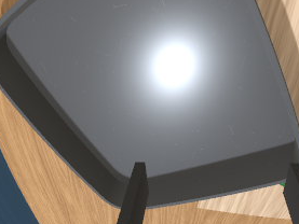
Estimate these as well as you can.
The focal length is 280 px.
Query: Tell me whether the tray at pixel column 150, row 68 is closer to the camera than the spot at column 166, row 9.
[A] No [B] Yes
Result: A
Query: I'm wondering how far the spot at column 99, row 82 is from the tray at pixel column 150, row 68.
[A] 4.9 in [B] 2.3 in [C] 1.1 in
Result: B
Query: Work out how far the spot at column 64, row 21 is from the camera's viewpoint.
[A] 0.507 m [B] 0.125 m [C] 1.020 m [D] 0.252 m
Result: D
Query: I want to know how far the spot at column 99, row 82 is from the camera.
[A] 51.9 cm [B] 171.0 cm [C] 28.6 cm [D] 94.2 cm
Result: C
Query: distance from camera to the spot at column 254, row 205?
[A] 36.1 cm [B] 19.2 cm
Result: A
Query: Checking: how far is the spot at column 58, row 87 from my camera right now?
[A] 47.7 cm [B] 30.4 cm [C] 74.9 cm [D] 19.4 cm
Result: B
